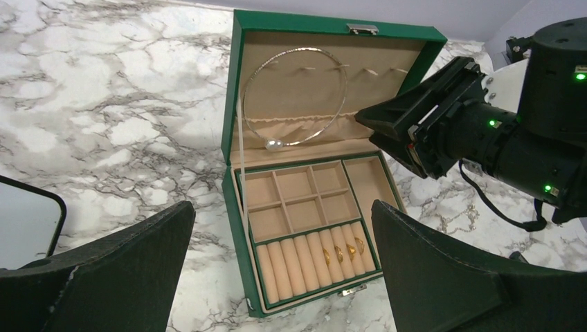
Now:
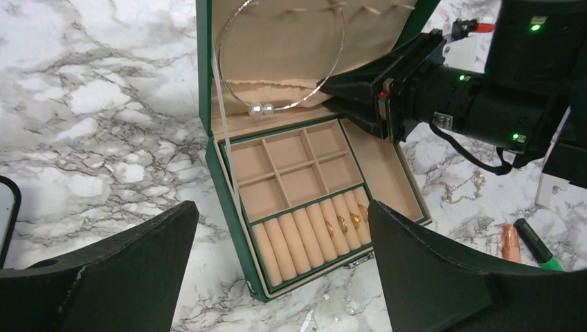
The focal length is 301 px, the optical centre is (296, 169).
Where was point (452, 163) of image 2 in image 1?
[446, 197]
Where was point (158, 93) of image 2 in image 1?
[183, 129]
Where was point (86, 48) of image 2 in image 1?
[126, 92]
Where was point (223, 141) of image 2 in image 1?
[239, 170]
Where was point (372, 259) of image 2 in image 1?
[368, 287]
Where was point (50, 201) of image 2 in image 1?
[87, 218]
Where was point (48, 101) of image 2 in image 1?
[92, 134]
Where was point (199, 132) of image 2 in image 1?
[217, 163]
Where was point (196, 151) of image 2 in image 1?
[213, 179]
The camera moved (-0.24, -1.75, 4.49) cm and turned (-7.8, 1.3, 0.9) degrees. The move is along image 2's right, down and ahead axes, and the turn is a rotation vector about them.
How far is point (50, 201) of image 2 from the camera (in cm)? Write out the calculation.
Same point in image 1: (87, 218)
Lens distortion: small
With the camera's turn undone = (87, 218) rotated by (7.8, -1.3, -0.9) degrees = (80, 180)
Parallax in x = 80 - 50 = 30 px
Pixels from centre = 80 - 296 = -216 px
Depth = (focal length · move right - pixels from centre · move ahead) / parallax = (301 · (-0.24) - (-216) · 4.49) / 30 = (-72.24 - (-969.84)) / 30 = 897.6 / 30 = 29.9 cm
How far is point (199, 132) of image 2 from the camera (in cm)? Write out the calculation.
Same point in image 1: (217, 163)
Lens distortion: small
With the camera's turn undone = (217, 163) rotated by (7.8, -1.3, -0.9) degrees = (208, 123)
Parallax in x = 208 - 199 = 9 px, too small to triangulate
Depth by eye ≈ 36.3 cm
